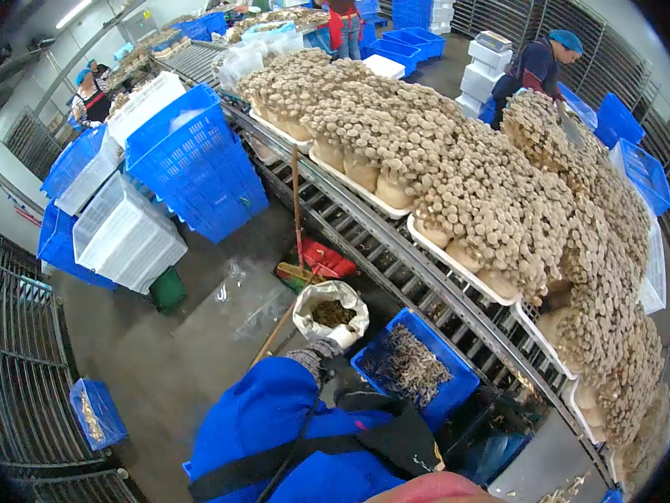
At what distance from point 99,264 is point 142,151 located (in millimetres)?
756

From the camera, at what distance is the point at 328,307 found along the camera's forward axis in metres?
1.378

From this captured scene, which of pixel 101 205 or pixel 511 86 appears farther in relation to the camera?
pixel 101 205

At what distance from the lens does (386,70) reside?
1465 mm

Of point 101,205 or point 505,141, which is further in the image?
point 101,205

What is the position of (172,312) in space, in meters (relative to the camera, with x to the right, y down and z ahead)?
(-1.163, 0.437, 1.538)

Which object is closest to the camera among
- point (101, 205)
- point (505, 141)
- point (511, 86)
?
point (505, 141)

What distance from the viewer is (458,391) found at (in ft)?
3.639

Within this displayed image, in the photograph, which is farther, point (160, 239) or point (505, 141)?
point (160, 239)

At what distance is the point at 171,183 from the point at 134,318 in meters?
1.164

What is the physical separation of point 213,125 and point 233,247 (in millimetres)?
885

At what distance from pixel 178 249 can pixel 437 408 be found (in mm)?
2019

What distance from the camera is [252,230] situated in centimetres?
168.6

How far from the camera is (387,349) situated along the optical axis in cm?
133.8

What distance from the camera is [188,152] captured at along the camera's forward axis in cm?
108.6

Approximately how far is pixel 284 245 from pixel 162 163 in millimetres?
976

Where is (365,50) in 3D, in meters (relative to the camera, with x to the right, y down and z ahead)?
(0.330, -2.079, 2.050)

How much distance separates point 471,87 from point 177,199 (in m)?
2.534

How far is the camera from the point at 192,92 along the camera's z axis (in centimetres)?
110.4

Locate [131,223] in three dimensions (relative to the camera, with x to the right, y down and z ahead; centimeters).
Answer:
(-123.2, -17.2, 119.1)

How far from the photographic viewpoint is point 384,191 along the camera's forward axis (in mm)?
779

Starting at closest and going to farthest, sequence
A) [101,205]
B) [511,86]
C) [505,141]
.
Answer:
[505,141] → [511,86] → [101,205]

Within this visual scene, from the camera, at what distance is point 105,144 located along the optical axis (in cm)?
105.9
